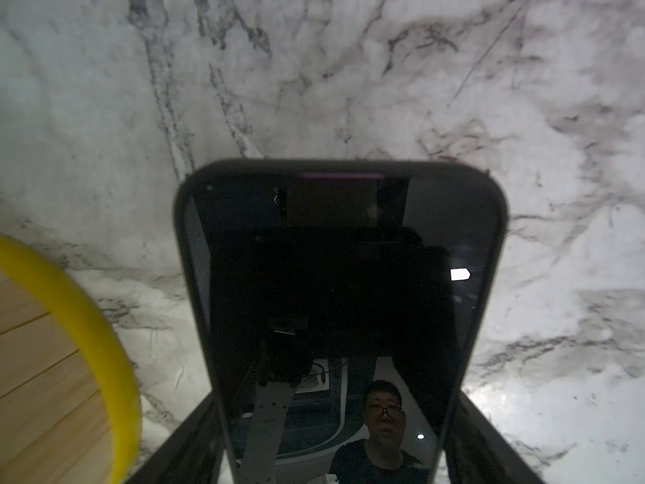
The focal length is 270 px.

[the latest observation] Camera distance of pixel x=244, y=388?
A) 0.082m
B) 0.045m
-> A) 0.082m
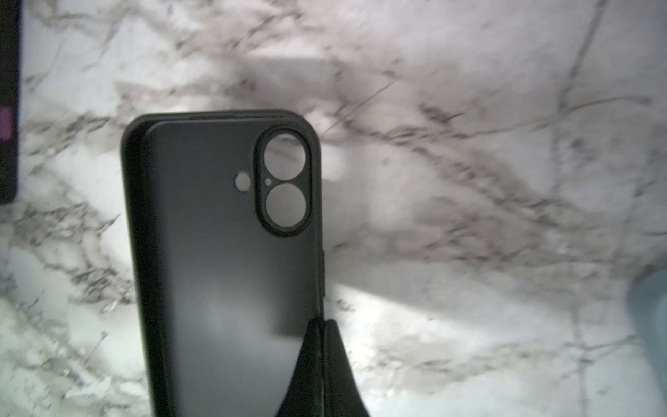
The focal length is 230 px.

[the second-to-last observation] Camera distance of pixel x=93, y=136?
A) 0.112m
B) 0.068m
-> A) 0.112m
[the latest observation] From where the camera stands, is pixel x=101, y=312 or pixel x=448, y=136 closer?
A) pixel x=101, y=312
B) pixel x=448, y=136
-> B) pixel x=448, y=136
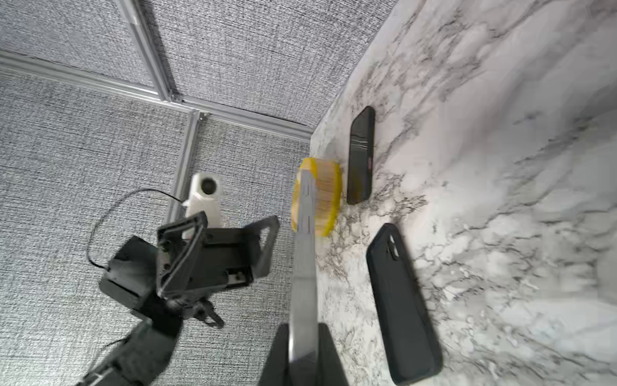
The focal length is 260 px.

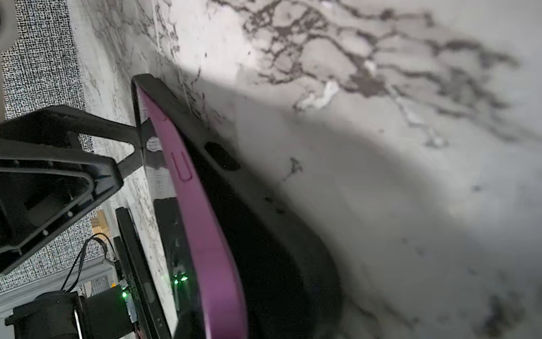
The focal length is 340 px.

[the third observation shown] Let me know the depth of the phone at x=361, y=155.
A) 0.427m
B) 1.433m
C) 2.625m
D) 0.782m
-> A) 0.427m
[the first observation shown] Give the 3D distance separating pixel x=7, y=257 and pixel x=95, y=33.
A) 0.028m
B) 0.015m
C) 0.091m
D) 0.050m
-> C) 0.091m
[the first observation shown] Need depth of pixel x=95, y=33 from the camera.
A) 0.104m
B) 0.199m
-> A) 0.104m
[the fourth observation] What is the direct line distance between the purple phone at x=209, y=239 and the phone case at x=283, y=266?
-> 0.019m
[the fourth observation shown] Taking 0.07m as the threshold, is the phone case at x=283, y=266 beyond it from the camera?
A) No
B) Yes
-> B) Yes
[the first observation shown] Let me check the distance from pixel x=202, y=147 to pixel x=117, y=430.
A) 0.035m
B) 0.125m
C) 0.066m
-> B) 0.125m
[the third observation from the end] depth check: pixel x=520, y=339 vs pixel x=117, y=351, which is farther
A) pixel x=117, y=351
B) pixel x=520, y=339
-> A) pixel x=117, y=351
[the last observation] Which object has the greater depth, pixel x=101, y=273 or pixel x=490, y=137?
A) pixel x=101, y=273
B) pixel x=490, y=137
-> A) pixel x=101, y=273
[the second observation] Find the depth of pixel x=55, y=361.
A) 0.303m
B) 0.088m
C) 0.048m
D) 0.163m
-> D) 0.163m
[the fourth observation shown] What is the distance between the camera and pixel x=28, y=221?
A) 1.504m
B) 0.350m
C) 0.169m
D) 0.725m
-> C) 0.169m
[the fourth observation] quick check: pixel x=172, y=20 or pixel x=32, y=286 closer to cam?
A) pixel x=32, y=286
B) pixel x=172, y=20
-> B) pixel x=172, y=20
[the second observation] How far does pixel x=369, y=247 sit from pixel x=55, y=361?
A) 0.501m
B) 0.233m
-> B) 0.233m
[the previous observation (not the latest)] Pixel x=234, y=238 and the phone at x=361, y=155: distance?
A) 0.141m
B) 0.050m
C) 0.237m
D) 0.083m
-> C) 0.237m
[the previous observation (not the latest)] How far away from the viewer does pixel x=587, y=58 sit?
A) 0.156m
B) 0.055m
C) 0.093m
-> A) 0.156m
